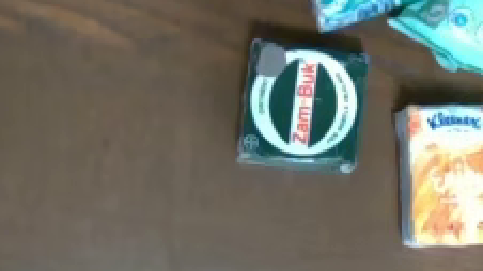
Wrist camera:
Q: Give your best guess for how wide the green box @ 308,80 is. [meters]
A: 0.060 meters
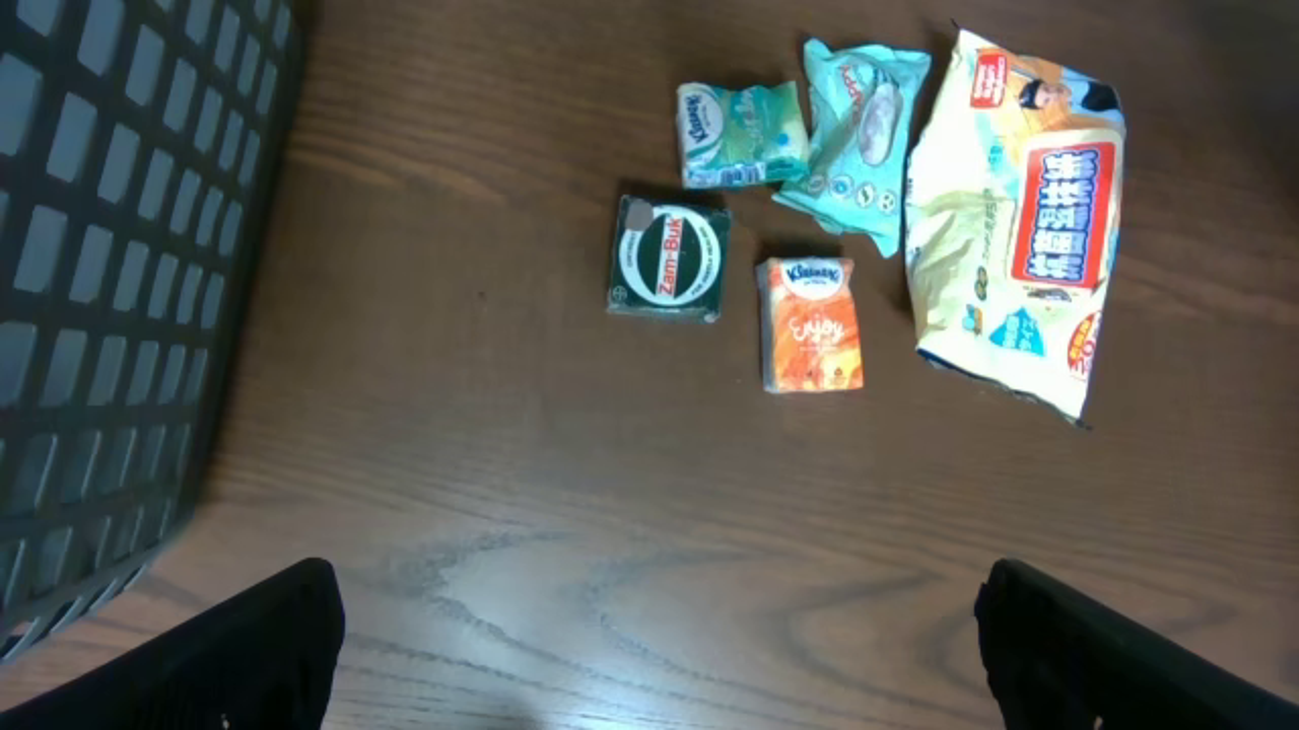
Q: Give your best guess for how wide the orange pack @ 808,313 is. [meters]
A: 0.051 meters
